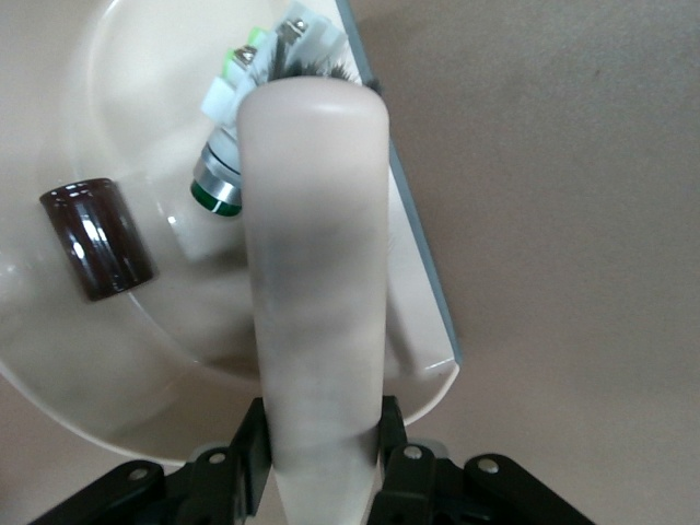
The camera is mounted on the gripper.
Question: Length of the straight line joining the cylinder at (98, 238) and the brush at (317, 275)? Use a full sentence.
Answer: In the real scene, the cylinder at (98, 238) and the brush at (317, 275) are separated by 5.2 in, point to point.

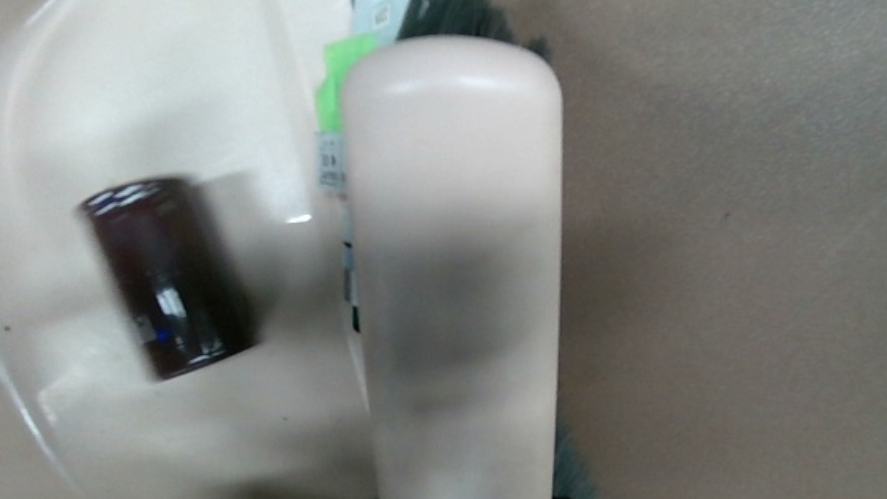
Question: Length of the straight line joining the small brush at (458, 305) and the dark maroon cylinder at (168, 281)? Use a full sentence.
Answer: In the real scene, the small brush at (458, 305) and the dark maroon cylinder at (168, 281) are separated by 4.0 in, point to point.

